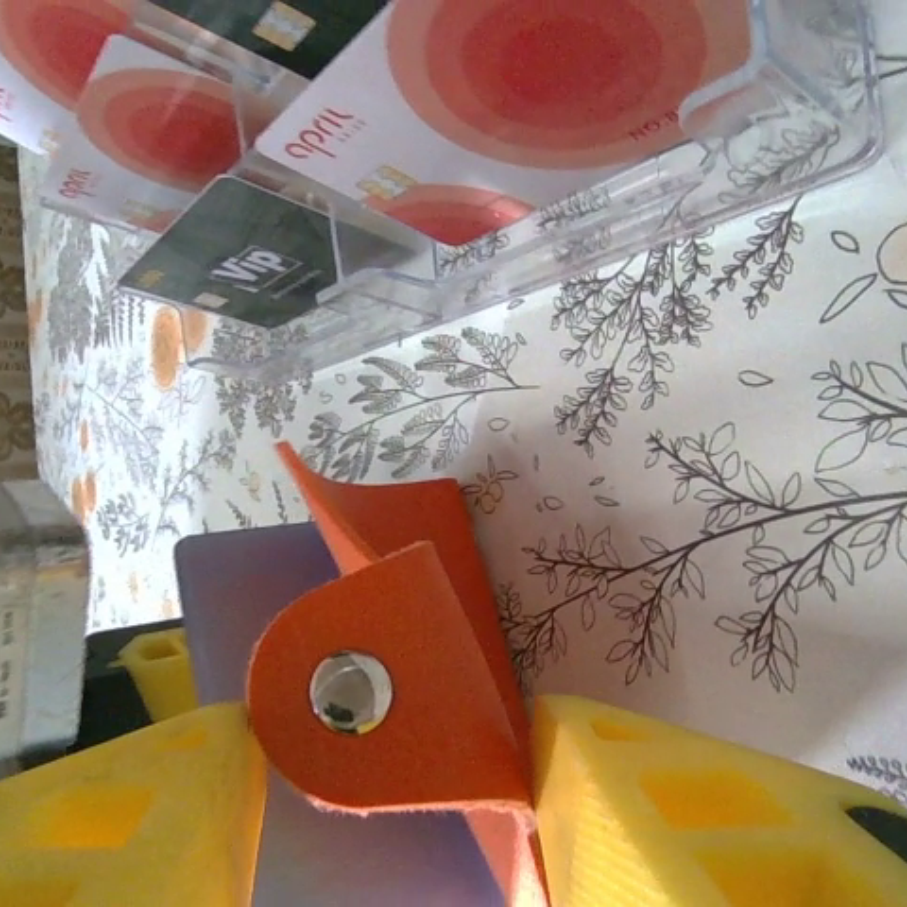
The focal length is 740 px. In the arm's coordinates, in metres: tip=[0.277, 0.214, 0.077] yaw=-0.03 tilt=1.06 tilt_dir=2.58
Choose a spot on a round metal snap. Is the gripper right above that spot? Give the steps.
Round metal snap: pixel (352, 684)
Going straight down, the gripper lands at: (398, 734)
Error right in the picture ≈ 0.001 m
Error up in the picture ≈ 0.007 m
Picture right, in the arm's axes = (cos(yaw), sin(yaw)) = (cos(-0.03), sin(-0.03)) = (1.000, -0.030)
Picture up, in the arm's axes = (-sin(yaw), cos(yaw)) = (0.030, 1.000)
Move = error right × picture right + error up × picture up = 0.001 × (1.000, -0.030) + 0.007 × (0.030, 1.000) = (0.001, 0.007) m
Goal = tip + move = (0.277, 0.214) + (0.001, 0.007) = (0.278, 0.221) m
Length of the move = √(0.001² + 0.007²) = 0.007 m
Lined up (within 0.02 m)? 0.007 < 0.02, so yes
